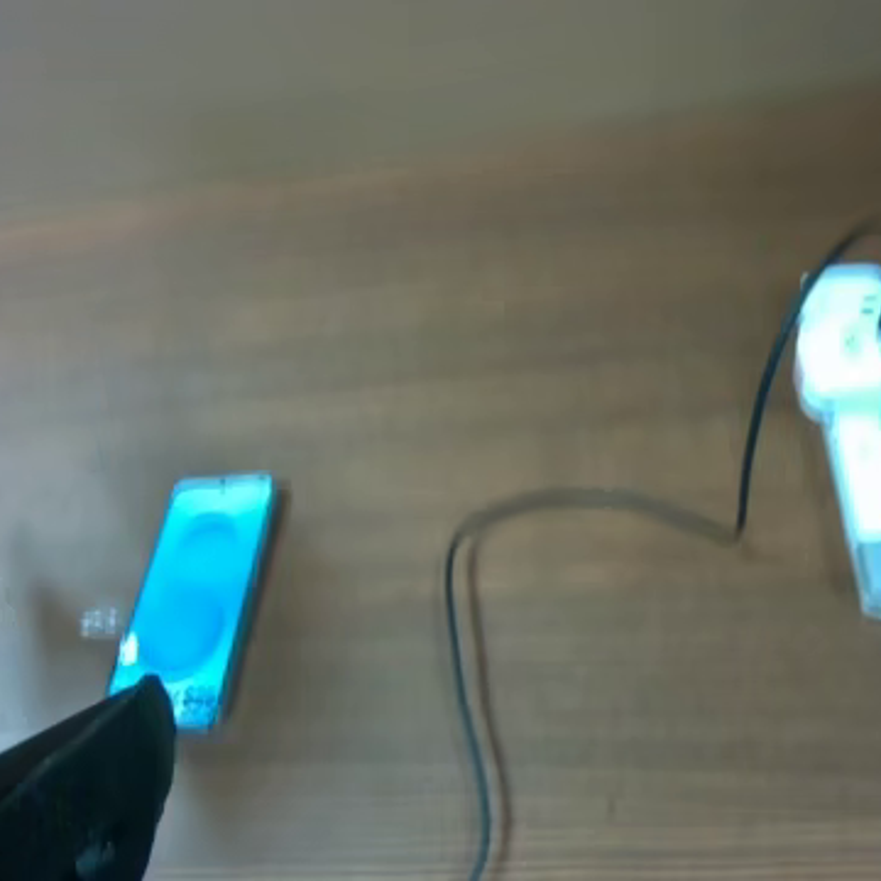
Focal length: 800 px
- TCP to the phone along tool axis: 27.0 cm
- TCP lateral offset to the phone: 20.5 cm left
